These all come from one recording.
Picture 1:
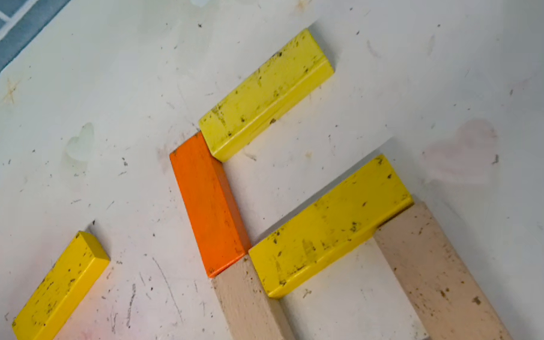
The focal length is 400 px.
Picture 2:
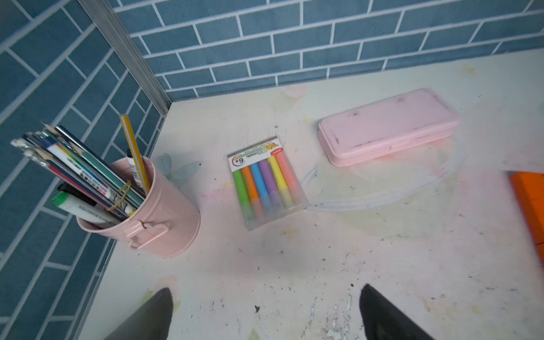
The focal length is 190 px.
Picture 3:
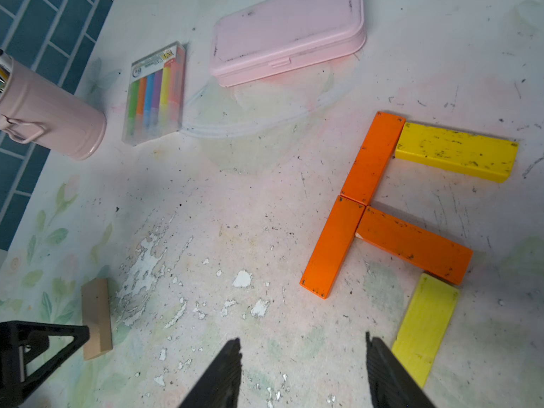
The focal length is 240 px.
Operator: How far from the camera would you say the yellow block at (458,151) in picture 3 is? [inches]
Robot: Around 7.6in.
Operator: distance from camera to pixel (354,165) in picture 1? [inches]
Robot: Somewhere near 9.3in.
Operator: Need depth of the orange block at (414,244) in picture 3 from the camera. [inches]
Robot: That's 7.5in.
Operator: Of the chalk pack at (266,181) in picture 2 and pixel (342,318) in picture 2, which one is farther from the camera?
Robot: My answer is the chalk pack at (266,181) in picture 2.
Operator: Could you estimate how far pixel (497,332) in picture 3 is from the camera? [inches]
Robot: Depth: 6.4in.
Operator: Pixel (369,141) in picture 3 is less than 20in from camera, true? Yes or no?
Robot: Yes
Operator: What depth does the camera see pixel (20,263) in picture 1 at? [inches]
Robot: Roughly 13.7in from the viewpoint.
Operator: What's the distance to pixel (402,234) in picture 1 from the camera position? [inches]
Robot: I'd say 7.8in.
